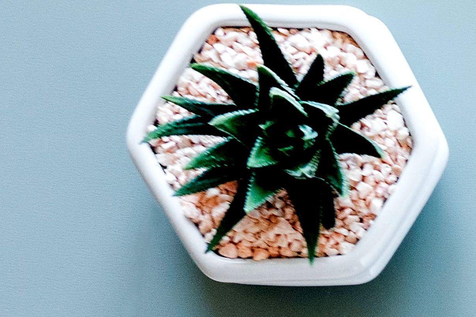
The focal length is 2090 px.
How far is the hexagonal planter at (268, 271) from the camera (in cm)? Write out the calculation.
Opposite edges: (126, 145), (447, 145)
True span ≈ 9.4 cm
Span in pixels = 447 − 126 = 321 px
Distance = focal length × true span ÷ span in pixels = 2090 × 9.4 ÷ 321 = 61.2 cm
